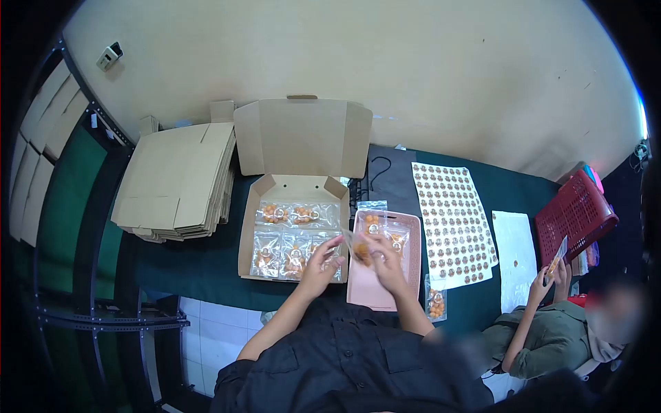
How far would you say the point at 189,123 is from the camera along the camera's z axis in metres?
0.635

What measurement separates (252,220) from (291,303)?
1.235ft

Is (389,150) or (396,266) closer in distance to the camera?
(396,266)

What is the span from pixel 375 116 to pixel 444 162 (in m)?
0.394

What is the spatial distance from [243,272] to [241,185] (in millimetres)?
366

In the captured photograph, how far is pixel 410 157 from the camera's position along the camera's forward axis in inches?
32.65

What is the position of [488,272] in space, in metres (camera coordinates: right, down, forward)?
(0.634, 0.260, 0.668)

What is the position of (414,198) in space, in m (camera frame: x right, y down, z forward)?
(0.301, -0.043, 0.752)

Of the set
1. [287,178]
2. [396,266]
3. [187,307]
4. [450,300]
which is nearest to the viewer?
[396,266]

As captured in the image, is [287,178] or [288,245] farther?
[287,178]

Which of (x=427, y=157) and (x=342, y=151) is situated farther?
(x=427, y=157)

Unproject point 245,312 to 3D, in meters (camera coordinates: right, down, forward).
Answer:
(-0.617, 0.714, 1.243)

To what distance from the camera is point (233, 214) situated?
72.3 centimetres

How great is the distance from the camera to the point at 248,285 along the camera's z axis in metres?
0.615

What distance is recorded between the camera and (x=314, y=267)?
1.369 feet

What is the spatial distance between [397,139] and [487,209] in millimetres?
536

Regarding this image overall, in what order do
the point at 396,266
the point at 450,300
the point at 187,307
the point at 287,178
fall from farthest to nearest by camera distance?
the point at 187,307
the point at 287,178
the point at 450,300
the point at 396,266

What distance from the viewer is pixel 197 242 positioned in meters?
0.619

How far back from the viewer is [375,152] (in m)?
0.827

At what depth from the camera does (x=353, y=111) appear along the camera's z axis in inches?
25.48

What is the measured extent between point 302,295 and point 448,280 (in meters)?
0.543

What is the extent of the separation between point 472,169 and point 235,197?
1049 mm

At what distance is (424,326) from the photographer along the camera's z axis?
37.5cm
